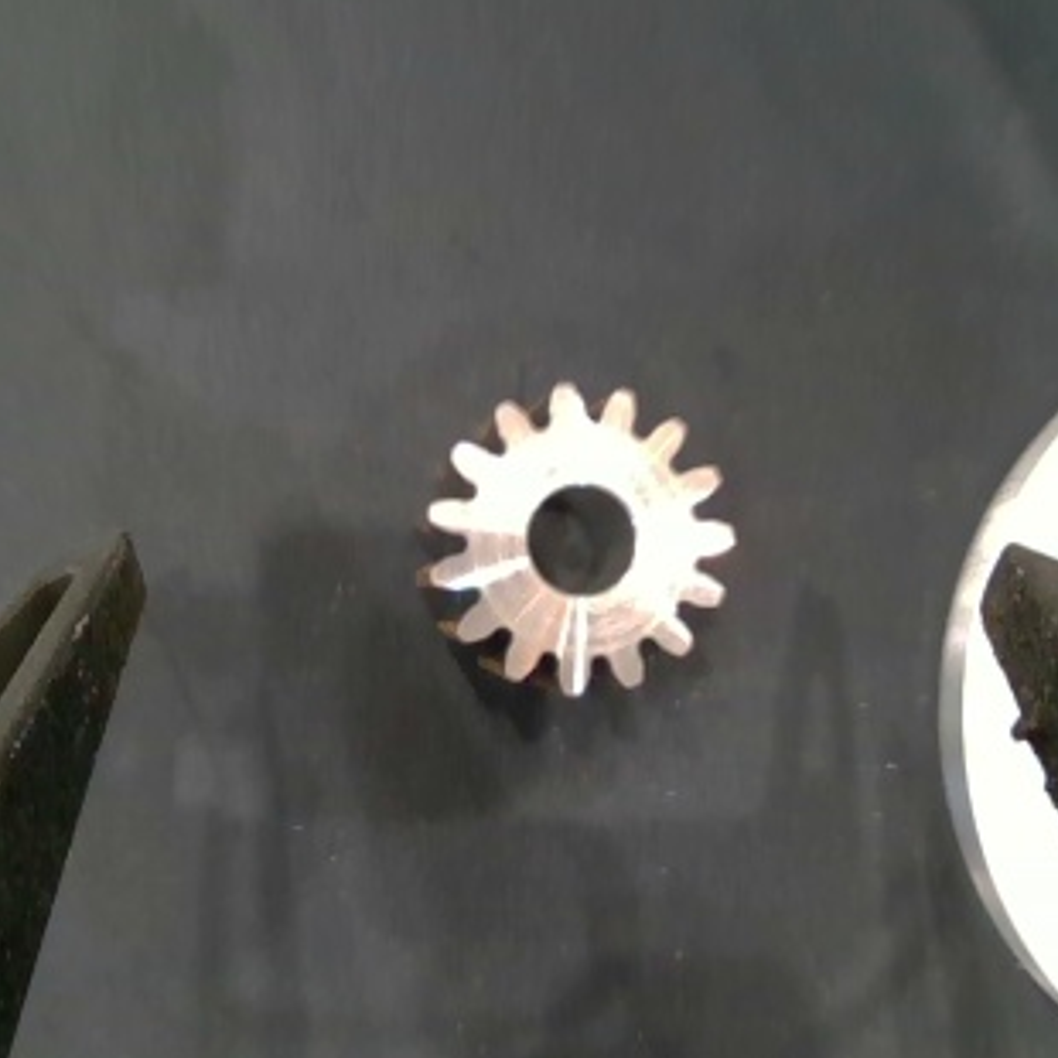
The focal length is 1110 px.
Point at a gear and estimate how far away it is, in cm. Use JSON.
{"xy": [564, 622], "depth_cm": 15.8}
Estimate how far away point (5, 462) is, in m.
0.166
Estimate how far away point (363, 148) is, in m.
0.173
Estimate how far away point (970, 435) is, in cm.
18.7
